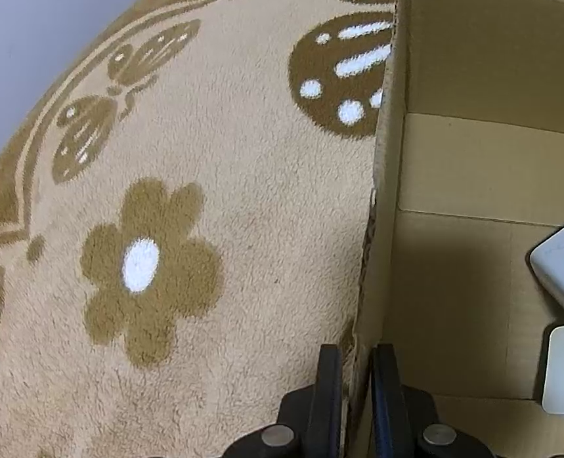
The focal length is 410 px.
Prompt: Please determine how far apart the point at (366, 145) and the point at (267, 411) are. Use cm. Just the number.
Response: 16.4

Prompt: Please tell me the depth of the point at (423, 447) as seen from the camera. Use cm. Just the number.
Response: 6.8

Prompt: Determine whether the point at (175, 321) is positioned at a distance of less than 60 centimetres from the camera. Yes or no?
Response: yes

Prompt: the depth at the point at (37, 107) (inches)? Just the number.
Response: 15.8

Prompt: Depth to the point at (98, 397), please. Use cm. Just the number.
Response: 22.7

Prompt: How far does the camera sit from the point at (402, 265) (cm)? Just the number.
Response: 20.8

